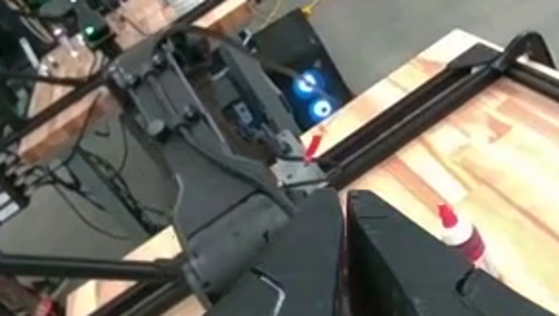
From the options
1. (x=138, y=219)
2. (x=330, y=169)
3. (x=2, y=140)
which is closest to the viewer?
(x=330, y=169)

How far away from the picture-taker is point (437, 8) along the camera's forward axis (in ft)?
9.993

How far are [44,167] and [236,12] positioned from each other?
76.2 centimetres

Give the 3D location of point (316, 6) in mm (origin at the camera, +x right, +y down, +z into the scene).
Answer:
(242, -971, 3934)

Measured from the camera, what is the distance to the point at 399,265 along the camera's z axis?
3.11 inches

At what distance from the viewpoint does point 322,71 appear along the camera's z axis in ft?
7.475

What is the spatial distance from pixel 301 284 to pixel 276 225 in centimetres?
25.9

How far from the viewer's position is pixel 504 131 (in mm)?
765

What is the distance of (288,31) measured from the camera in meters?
2.365

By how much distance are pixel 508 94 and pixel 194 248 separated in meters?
0.603

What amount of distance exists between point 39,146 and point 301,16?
3.679 ft

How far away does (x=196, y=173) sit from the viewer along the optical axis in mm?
372

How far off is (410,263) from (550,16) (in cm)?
269.7

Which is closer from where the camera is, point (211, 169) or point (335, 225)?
point (335, 225)

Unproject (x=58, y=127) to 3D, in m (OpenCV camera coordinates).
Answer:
(-0.610, -0.087, 1.733)

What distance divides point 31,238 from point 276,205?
1807 millimetres

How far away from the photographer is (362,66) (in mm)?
3004

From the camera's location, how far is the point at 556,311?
21.67 inches

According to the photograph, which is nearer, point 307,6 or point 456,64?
point 456,64

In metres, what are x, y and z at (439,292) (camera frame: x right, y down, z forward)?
(0.018, 0.015, 0.071)

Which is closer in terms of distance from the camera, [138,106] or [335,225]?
[335,225]

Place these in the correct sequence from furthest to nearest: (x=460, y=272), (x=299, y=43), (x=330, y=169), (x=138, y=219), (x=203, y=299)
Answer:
(x=299, y=43), (x=138, y=219), (x=330, y=169), (x=203, y=299), (x=460, y=272)

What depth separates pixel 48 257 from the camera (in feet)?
2.581
